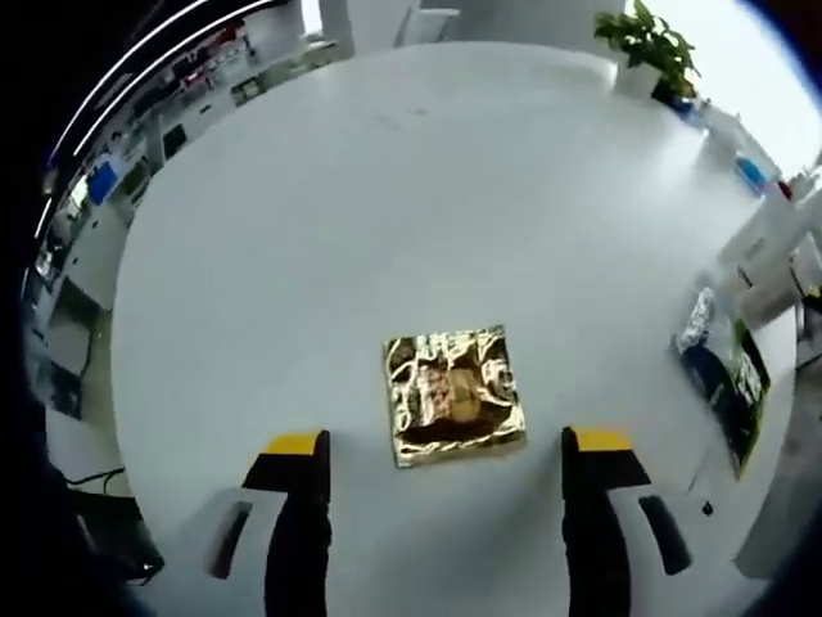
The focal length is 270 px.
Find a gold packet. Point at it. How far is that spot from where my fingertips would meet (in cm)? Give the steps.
Where the fingertips would meet: at (432, 421), depth ~ 12.4 cm
Gold packet: at (452, 386), depth ~ 13.1 cm
Forward = object depth - fingertip depth = 13.1 - 12.4 = 0.7 cm
Right of the fingertips ~ 1.0 cm
Down from the fingertips ~ -1.6 cm
Distance = sqrt(forward**2 + right**2 + down**2) = sqrt(0.7**2 + 1.0**2 + (-1.6)**2) = 2.0 cm
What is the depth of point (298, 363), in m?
0.14
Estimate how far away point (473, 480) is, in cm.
11.2
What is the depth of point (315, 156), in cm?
22.2
